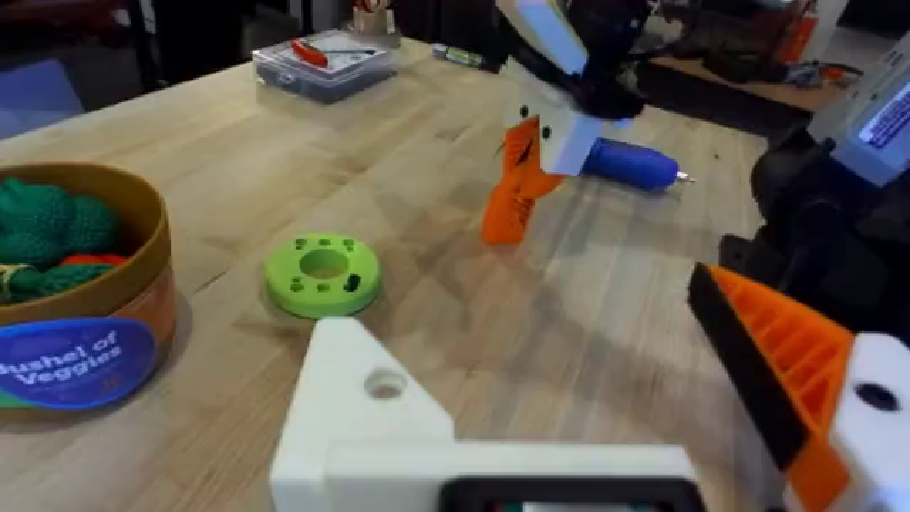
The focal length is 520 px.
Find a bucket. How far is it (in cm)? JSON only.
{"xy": [86, 320], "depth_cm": 25.3}
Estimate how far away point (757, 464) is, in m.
0.337
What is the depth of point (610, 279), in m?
0.475
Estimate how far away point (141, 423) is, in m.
0.298
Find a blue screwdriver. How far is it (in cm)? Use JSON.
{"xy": [633, 164], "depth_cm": 61.6}
